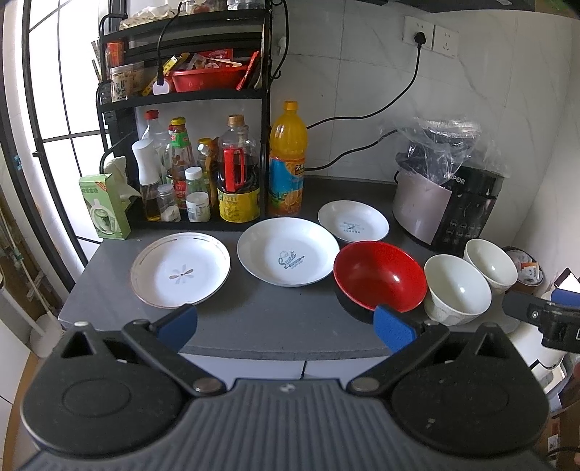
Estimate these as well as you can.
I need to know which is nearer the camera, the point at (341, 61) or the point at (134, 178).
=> the point at (341, 61)
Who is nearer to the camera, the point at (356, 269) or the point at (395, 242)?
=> the point at (356, 269)
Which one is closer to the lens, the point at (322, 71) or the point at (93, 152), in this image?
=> the point at (322, 71)
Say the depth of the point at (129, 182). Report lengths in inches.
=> about 27.9 inches
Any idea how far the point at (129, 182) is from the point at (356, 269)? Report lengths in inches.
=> about 27.0 inches
